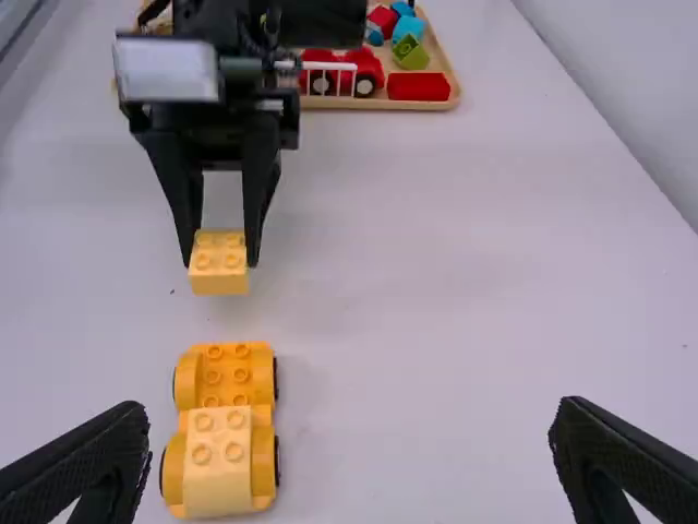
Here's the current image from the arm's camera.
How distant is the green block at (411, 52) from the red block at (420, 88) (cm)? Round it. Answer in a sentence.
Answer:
I get 8 centimeters.
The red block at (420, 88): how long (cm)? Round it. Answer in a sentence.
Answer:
It's 7 centimeters long.
